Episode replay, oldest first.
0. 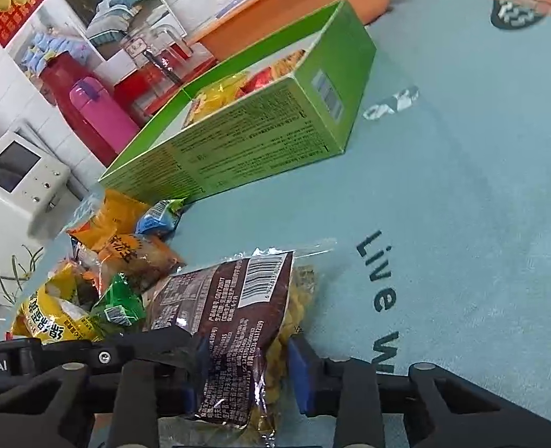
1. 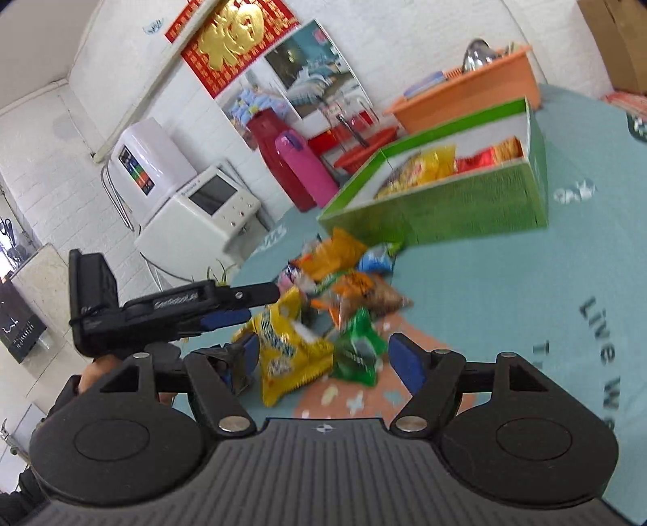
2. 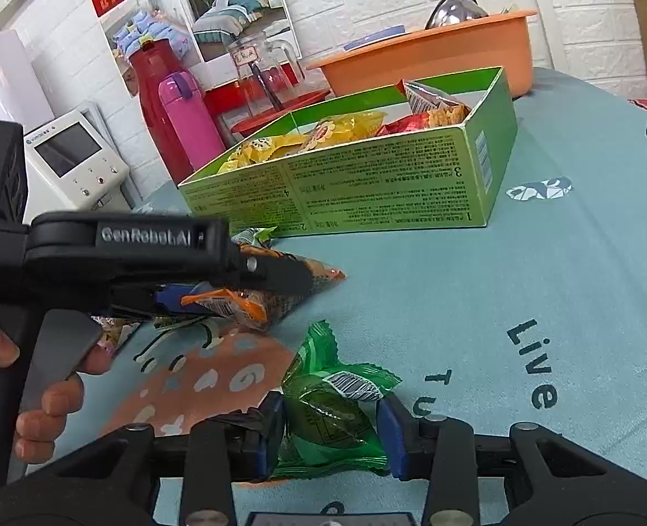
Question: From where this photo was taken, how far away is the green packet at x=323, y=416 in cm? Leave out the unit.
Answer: 12.2

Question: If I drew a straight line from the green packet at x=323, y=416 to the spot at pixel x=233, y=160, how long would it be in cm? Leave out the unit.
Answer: 29.7

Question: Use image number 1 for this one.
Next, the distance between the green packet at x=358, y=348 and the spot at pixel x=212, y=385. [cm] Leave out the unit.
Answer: 15.9

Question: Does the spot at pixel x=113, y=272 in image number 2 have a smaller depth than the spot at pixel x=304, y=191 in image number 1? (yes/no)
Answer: yes

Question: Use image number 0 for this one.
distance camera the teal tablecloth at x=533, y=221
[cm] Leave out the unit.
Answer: 13.5

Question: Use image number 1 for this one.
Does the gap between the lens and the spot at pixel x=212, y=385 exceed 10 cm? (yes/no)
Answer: no

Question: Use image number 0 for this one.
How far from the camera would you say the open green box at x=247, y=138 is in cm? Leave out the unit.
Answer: 28.0

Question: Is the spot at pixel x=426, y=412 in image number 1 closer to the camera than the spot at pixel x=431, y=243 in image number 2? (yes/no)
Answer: yes

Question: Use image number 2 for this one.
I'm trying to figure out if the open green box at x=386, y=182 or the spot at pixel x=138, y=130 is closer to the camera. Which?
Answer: open green box at x=386, y=182

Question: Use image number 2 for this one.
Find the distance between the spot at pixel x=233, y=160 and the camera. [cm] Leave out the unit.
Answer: 37.0

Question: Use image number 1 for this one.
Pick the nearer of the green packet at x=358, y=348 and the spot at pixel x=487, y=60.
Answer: green packet at x=358, y=348

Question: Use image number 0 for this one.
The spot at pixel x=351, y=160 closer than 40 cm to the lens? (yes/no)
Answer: yes

